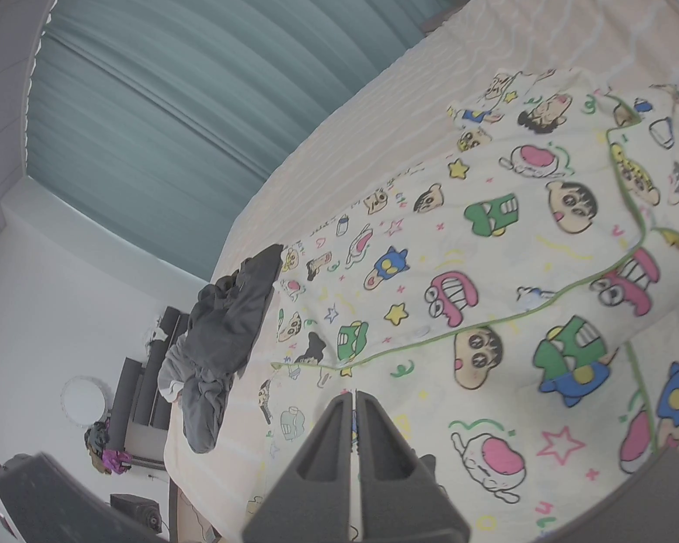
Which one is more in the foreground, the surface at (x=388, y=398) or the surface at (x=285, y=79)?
the surface at (x=388, y=398)

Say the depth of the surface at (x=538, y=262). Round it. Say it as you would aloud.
five inches

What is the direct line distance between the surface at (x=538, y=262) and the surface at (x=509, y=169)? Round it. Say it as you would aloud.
four inches

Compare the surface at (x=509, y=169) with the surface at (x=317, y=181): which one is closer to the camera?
the surface at (x=509, y=169)

